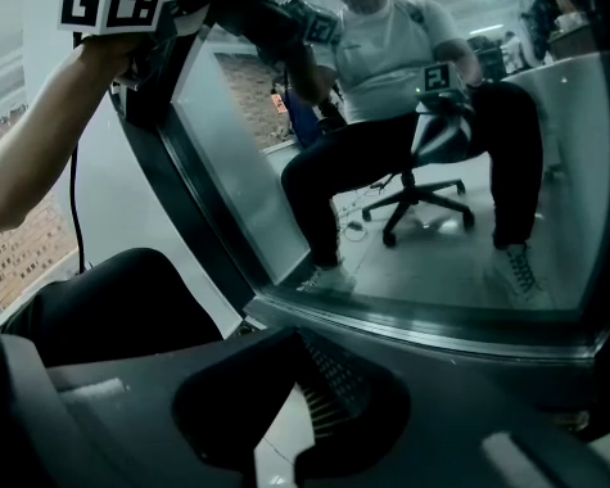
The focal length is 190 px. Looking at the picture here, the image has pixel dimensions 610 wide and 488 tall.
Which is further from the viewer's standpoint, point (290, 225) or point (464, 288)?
point (290, 225)

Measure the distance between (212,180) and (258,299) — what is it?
45.0 cm

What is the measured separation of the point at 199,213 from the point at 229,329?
442 mm

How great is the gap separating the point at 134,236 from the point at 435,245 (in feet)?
3.501

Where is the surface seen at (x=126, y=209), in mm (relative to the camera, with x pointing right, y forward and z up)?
(-526, 437, 92)

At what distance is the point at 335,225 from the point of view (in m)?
0.779

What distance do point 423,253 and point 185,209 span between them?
88.2 cm

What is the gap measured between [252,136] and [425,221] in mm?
871

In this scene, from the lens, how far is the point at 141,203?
1.531 feet

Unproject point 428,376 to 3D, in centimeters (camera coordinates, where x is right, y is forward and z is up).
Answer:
(20.3, 25.9, -22.2)

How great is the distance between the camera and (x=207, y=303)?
2.046 feet

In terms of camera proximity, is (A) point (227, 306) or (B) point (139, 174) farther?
(A) point (227, 306)

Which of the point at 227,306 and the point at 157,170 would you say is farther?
the point at 227,306

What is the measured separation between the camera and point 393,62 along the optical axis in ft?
1.379

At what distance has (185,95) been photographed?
493 millimetres

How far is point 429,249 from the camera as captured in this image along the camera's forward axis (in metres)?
0.706

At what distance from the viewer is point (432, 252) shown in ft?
2.260

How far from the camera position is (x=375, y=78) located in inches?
18.58

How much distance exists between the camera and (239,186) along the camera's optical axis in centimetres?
66.3

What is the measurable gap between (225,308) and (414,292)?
66.3cm

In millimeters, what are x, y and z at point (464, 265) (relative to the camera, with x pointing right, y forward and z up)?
(557, 574, -82)
